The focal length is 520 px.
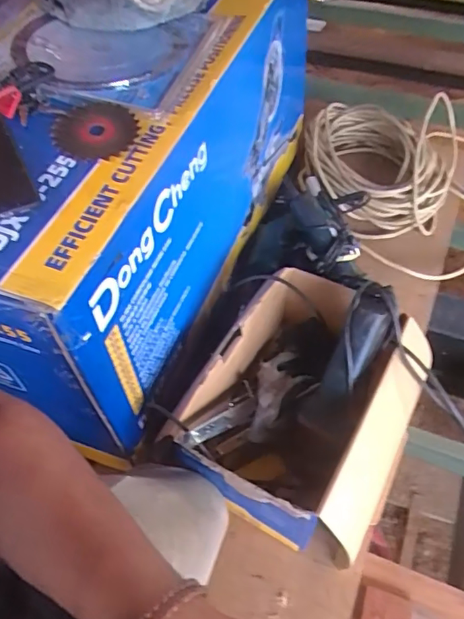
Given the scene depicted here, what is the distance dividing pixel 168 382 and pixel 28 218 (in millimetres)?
379

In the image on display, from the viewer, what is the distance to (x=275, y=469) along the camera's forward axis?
0.747m

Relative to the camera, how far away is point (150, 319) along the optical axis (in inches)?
27.09

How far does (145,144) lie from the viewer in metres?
0.613

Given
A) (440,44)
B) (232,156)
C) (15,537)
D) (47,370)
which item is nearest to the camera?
(15,537)

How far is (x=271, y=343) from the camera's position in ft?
2.903

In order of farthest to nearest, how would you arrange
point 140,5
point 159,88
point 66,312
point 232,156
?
point 232,156
point 140,5
point 159,88
point 66,312

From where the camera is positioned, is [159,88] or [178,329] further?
[178,329]

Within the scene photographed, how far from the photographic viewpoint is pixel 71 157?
0.593m

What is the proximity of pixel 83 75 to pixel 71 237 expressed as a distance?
0.949ft

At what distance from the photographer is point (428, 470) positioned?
5.374ft

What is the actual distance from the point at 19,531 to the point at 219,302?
670 millimetres

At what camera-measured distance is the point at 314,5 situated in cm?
201.9

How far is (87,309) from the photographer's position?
52.3 centimetres

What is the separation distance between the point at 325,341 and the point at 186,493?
14.94 inches

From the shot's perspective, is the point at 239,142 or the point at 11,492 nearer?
the point at 11,492

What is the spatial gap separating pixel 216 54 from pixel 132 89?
145 mm

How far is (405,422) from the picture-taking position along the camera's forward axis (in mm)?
773

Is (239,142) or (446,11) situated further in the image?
(446,11)

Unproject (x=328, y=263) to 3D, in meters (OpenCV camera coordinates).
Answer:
(0.175, -0.084, 0.935)

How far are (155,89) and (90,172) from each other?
177 mm

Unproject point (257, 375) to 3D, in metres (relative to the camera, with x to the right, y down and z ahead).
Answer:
(0.041, 0.106, 0.826)

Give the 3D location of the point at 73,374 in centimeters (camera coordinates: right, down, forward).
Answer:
(-17.4, 7.2, 56.6)
